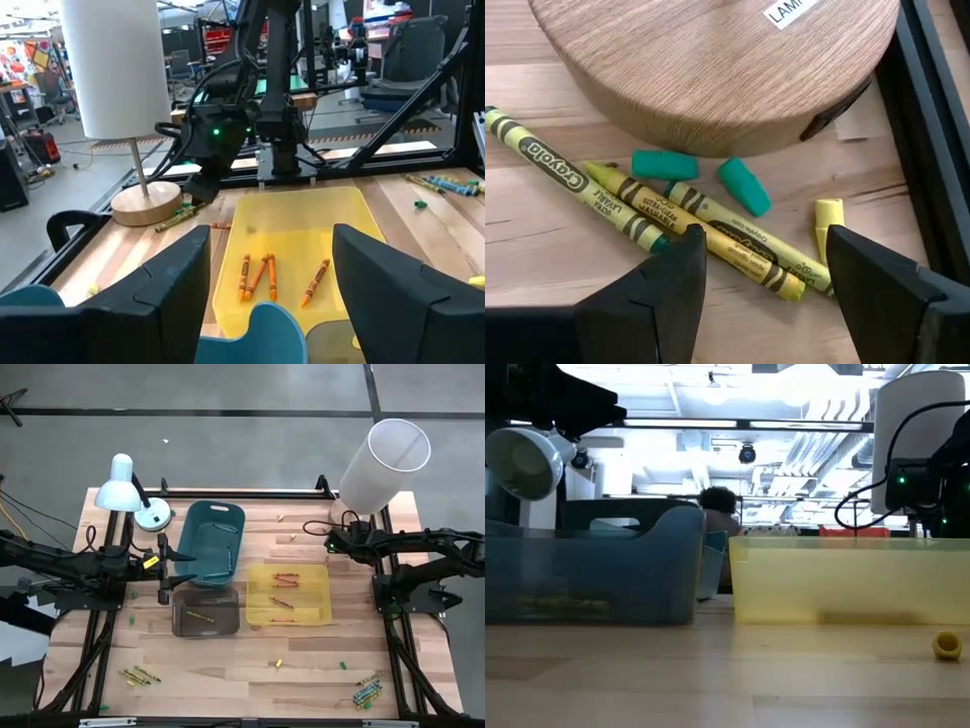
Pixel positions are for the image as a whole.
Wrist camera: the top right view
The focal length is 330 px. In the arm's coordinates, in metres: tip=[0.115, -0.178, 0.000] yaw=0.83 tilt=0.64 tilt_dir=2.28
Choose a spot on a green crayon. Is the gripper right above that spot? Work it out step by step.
Green crayon: at (539, 152)
Going straight down, the gripper lands at: (765, 241)
Error right in the image ~ -0.084 m
Error up in the image ~ 0.031 m
Image right, in the arm's axes = (cos(yaw), sin(yaw)) = (cos(0.83), sin(0.83)) = (0.675, 0.738)
Image up, in the arm's axes = (-sin(yaw), cos(yaw)) = (-0.738, 0.675)
Move = error right * image right + error up * image up = -0.084 * (0.675, 0.738) + 0.031 * (-0.738, 0.675) = (-0.080, -0.041) m
New position = tip + move = (0.115, -0.178) + (-0.080, -0.041) = (0.035, -0.219) m
Distance to move = sqrt((-0.080)**2 + (-0.041)**2) = 0.090 m
Lined up (within 0.02 m)? 0.090 >= 0.02, so no
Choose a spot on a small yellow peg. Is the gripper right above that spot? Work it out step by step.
Small yellow peg: at (830, 211)
Going straight down, the gripper lands at: (765, 241)
Error right in the image ~ 0.025 m
Error up in the image ~ 0.012 m
Image right, in the arm's axes = (cos(yaw), sin(yaw)) = (cos(0.83), sin(0.83)) = (0.675, 0.738)
Image up, in the arm's axes = (-sin(yaw), cos(yaw)) = (-0.738, 0.675)
Move = error right * image right + error up * image up = 0.025 * (0.675, 0.738) + 0.012 * (-0.738, 0.675) = (0.008, 0.027) m
New position = tip + move = (0.115, -0.178) + (0.008, 0.027) = (0.123, -0.151) m
Distance to move = sqrt(0.008**2 + 0.027**2) = 0.028 m
Lined up (within 0.02 m)? 0.028 >= 0.02, so no
